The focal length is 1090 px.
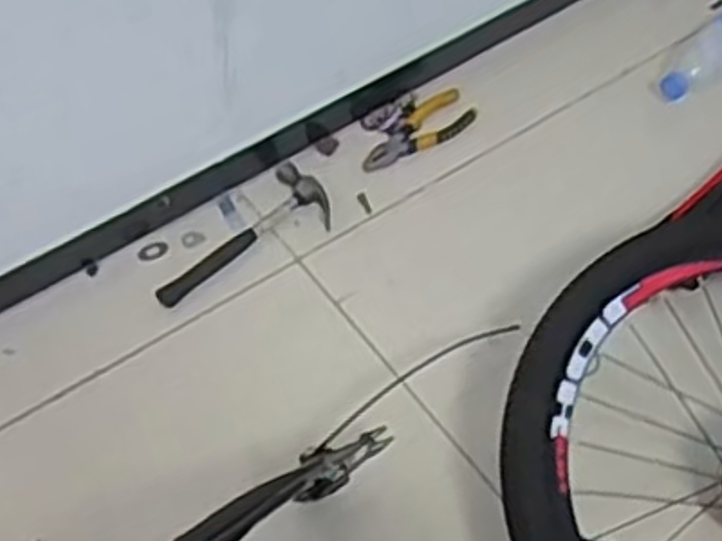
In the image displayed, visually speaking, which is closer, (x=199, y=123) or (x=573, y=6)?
(x=199, y=123)

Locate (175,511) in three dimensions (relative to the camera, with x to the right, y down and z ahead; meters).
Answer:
(-0.183, 0.239, 1.063)

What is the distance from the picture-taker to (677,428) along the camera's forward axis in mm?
1021

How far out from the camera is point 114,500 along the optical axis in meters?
1.051

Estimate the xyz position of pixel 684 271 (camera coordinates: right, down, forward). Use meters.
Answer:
(0.301, 0.003, 1.027)

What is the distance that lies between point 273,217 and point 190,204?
0.098m

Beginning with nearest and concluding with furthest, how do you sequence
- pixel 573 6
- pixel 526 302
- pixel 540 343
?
pixel 540 343
pixel 526 302
pixel 573 6

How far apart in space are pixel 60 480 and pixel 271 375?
23.8cm

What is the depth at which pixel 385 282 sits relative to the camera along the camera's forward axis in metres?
1.185

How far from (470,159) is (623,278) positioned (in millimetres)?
305

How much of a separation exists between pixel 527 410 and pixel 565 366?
62mm

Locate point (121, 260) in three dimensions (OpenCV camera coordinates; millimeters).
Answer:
(-261, -9, 1195)

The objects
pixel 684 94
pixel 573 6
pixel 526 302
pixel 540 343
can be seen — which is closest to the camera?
pixel 540 343

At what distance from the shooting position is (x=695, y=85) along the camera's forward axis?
51.07 inches

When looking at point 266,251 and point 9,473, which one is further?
point 266,251

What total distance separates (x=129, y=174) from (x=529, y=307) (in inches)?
17.52

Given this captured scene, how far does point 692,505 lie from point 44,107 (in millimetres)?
708

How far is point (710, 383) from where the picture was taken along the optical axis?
40.07 inches

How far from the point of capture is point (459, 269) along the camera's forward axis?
3.936 feet

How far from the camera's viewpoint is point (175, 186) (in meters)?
1.224

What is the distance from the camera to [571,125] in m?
1.317

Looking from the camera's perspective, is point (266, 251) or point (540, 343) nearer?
point (540, 343)

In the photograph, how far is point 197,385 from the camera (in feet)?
3.689
